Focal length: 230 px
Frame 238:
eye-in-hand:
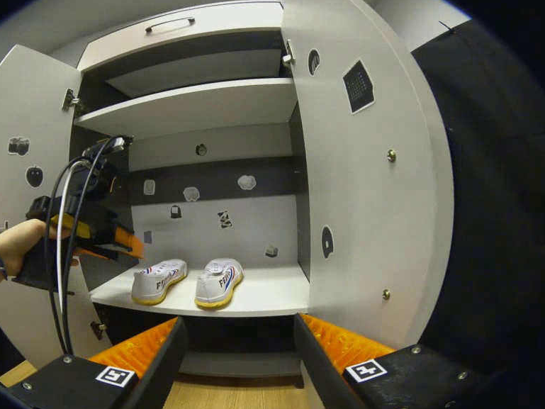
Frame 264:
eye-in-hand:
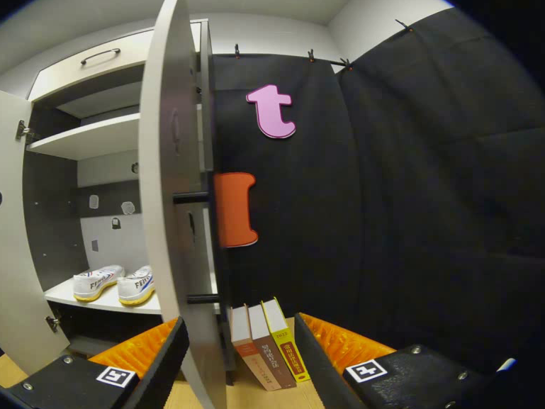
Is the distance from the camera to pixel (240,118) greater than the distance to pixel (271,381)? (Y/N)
Y
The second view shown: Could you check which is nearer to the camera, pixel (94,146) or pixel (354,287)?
The closer one is pixel (94,146).
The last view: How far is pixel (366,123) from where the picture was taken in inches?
36.1 in or so.
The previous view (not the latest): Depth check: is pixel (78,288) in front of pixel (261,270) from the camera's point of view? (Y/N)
Y
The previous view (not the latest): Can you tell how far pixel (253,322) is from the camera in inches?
Close to 22.3 in.
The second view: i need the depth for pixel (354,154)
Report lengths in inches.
It's roughly 36.3 in from the lens.
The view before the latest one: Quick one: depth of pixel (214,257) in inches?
Roughly 25.2 in.
